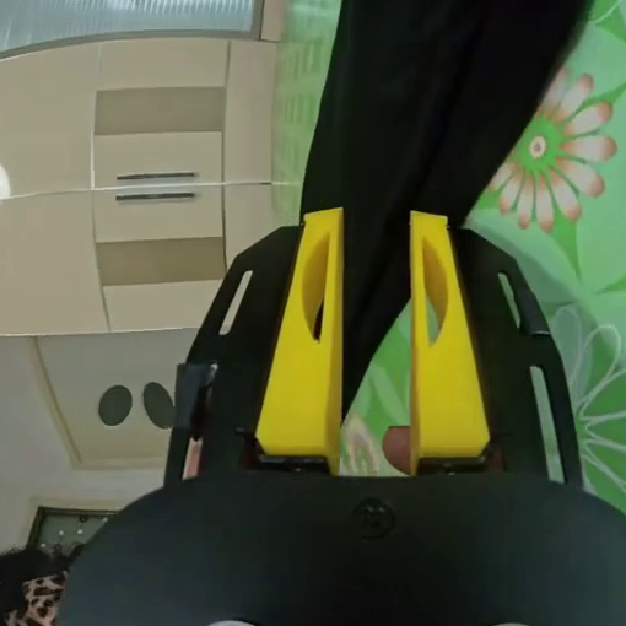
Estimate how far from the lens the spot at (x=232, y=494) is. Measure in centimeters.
Looks like 5.4 cm.
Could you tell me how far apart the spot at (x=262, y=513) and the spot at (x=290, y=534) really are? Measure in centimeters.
About 0.6 cm, straight-line.
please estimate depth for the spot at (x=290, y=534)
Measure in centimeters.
About 4.8 cm from the camera.
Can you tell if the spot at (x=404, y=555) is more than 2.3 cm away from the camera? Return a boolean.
True
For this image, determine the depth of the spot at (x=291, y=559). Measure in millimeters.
The depth is 46 mm.
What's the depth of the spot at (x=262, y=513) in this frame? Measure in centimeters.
About 5.1 cm from the camera.
